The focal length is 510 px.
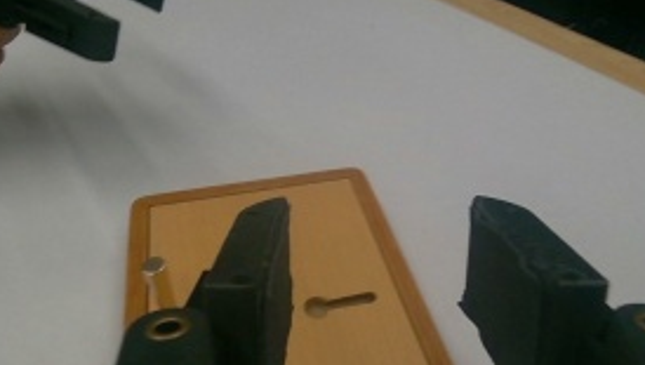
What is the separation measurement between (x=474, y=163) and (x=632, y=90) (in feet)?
0.559

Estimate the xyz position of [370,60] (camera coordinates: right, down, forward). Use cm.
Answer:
(3.9, -9.9, 41.6)

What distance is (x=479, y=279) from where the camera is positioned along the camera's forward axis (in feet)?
0.302

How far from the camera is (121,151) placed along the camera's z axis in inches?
12.65

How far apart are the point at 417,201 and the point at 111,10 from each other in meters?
0.351

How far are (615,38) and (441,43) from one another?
1.544 m

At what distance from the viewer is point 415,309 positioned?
0.688 ft

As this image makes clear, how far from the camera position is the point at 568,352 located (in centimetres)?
7.1

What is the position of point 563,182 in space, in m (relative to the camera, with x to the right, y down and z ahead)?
(0.146, 0.000, 0.306)

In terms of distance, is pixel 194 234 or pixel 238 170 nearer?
pixel 194 234

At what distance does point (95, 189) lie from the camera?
29.5 centimetres

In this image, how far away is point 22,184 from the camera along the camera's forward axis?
0.974 feet

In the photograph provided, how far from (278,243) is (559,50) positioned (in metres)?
0.449

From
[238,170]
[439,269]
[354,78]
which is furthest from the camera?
[354,78]

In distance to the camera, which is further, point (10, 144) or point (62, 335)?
point (10, 144)

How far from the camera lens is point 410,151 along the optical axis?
1.069ft

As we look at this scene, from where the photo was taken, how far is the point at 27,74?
1.264 feet

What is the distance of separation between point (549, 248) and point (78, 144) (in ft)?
1.024

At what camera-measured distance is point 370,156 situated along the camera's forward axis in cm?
32.2

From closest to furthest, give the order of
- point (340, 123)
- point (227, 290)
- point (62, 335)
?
1. point (227, 290)
2. point (62, 335)
3. point (340, 123)

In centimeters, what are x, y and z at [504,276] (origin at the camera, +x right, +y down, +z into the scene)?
(3.0, 1.5, 8.2)

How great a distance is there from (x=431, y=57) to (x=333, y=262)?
0.254 m

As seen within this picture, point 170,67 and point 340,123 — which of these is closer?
point 340,123
